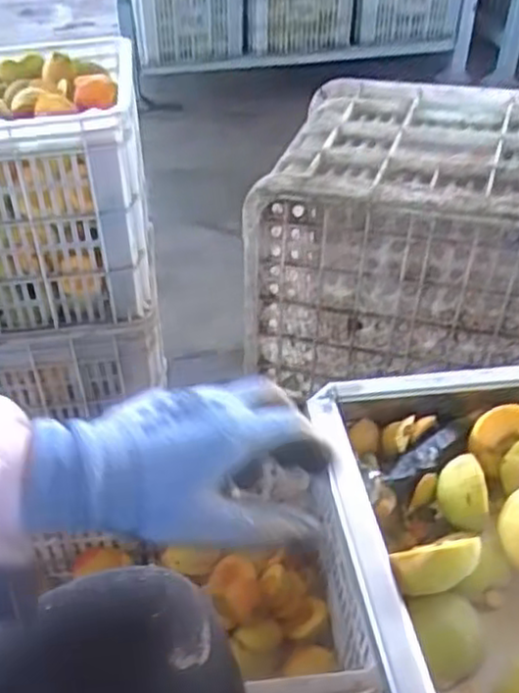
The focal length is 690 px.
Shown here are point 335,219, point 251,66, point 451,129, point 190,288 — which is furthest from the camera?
point 251,66

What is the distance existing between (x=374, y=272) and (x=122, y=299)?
15.42 inches

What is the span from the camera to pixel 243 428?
344mm

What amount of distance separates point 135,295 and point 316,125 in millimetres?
315

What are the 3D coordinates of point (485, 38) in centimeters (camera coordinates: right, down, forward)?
(71.8, -93.6, 269.0)

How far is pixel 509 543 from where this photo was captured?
45.7 centimetres

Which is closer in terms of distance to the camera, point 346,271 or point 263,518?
point 263,518

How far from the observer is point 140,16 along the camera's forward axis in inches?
101.24

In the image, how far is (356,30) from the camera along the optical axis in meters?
2.634

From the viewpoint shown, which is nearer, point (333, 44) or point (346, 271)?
point (346, 271)

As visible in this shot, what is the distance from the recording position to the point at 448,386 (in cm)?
58.4

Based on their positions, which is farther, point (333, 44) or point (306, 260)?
point (333, 44)

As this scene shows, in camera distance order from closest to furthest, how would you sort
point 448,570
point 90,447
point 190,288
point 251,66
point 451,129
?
point 90,447 < point 448,570 < point 451,129 < point 190,288 < point 251,66

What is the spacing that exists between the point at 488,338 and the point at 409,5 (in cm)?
211.7

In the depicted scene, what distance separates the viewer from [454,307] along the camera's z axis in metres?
0.762

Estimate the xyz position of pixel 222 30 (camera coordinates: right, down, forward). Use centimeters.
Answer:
(-13.4, -94.7, 256.2)

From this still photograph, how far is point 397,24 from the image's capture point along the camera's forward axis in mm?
2657

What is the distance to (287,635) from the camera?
79.9 cm

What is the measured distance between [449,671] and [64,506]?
0.264 metres

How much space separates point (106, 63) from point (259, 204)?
1.732 feet

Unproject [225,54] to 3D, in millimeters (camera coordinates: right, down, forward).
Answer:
(-128, -904, 2626)

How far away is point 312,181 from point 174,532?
1.604 feet

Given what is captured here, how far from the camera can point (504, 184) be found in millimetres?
749
